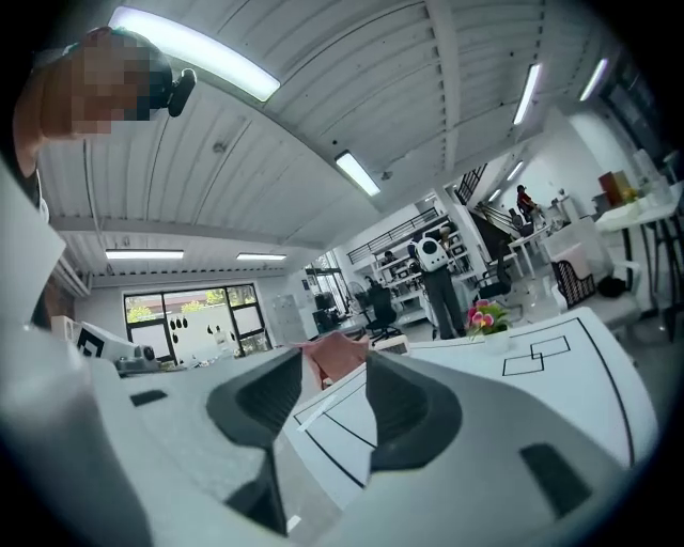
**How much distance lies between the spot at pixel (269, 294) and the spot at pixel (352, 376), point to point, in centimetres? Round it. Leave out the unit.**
441

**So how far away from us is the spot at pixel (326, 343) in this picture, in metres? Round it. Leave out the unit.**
1.35

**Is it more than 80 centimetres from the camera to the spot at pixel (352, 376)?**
No

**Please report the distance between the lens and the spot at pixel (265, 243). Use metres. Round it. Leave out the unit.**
3.01

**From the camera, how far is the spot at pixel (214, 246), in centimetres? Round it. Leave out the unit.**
265

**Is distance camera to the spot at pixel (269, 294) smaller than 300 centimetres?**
No

